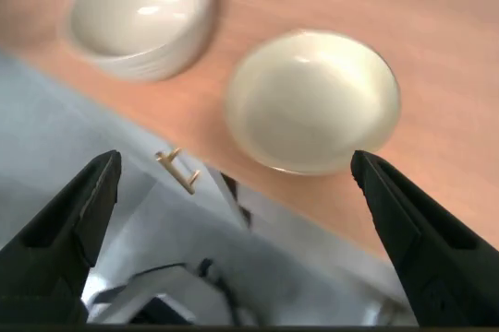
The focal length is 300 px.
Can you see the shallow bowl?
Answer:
yes
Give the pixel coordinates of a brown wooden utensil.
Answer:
no brown wooden utensil in view
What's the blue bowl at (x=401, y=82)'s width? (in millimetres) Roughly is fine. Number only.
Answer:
not in the image
